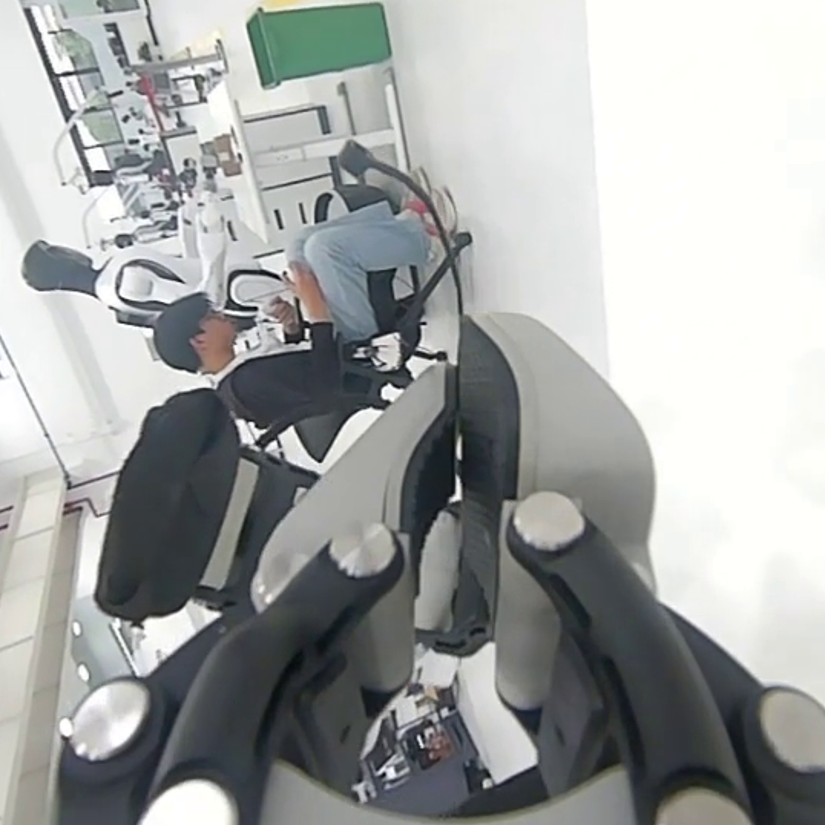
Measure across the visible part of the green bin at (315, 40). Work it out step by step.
True size ≈ 49.0 cm
Edges: (253, 51), (386, 21)
Size in the image = √((386 − 253)² + (51 − 21)²) = 136 px
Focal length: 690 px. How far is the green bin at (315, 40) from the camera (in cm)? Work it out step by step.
Distance = focal length × true size / size in the image = 690 × 49.0 / 136 = 248.6 cm
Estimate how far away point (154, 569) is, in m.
0.185
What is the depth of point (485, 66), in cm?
192.0
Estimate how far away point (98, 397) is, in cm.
693.1
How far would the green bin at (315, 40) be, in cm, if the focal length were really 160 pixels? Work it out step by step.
Distance = focal length × true size / size in the image = 160 × 49.0 / 136 = 57.6 cm
